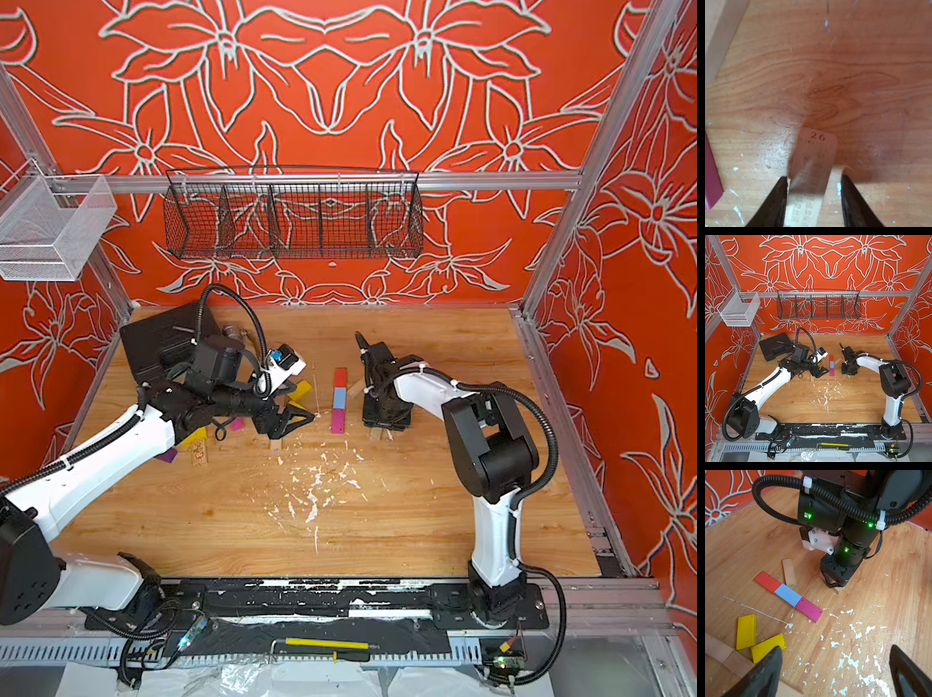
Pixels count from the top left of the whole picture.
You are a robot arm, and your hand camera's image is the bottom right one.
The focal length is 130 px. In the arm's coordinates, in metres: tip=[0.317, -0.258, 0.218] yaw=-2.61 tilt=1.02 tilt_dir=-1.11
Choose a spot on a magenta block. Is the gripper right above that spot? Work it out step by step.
Magenta block: at (808, 610)
Going straight down, the gripper lands at: (824, 658)
Gap right in the picture ≈ -0.041 m
Gap up in the picture ≈ 0.090 m
Picture right, in the arm's axes = (cos(yaw), sin(yaw)) = (cos(-2.61), sin(-2.61)) = (-0.862, -0.507)
Picture up, in the arm's axes = (-sin(yaw), cos(yaw)) = (0.507, -0.862)
Move = gap right · picture right + gap up · picture up = -0.041 · (-0.862, -0.507) + 0.090 · (0.507, -0.862) = (0.081, -0.057) m
New position = tip + move = (0.317, -0.258) + (0.081, -0.057) = (0.398, -0.315) m
Length of the move = √(0.081² + (-0.057)²) = 0.099 m
Lined up (within 0.02 m)? 0.099 ≥ 0.02, so no
